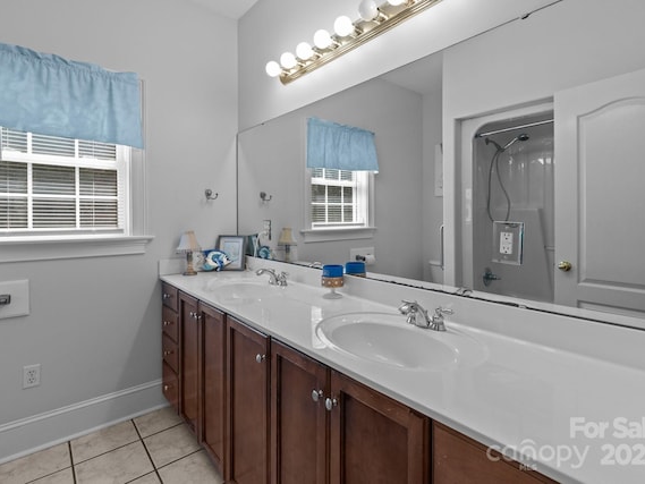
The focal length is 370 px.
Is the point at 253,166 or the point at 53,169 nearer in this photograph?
the point at 53,169

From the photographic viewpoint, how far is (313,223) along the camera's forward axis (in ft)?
6.70

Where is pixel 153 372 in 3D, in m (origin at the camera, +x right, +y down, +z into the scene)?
(-1.08, 0.83, 2.37)

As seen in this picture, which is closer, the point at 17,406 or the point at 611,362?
the point at 611,362

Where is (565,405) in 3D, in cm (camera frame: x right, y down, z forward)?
(47, 32, 72)

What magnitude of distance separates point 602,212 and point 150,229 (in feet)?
7.35

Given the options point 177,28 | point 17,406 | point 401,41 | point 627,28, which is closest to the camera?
point 627,28

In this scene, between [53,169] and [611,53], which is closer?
[611,53]

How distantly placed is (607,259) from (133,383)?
2.47 meters

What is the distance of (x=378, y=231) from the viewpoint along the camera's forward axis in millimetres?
1670

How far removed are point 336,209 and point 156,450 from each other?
157 centimetres

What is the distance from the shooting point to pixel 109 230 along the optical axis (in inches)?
87.3

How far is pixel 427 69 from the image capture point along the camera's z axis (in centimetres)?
142

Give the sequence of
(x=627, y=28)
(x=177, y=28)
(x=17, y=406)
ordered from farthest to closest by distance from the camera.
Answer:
1. (x=177, y=28)
2. (x=17, y=406)
3. (x=627, y=28)

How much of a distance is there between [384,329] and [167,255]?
165 cm

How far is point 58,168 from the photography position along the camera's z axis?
2.03 meters

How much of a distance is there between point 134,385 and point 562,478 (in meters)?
2.38

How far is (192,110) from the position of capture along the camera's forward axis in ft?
8.05

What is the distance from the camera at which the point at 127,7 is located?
2191 mm

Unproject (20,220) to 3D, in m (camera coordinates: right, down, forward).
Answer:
(-1.57, -0.11, 1.94)

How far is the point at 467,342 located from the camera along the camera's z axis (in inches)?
42.4

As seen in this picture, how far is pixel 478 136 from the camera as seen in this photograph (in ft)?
4.13

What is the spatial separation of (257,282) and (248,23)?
5.83ft
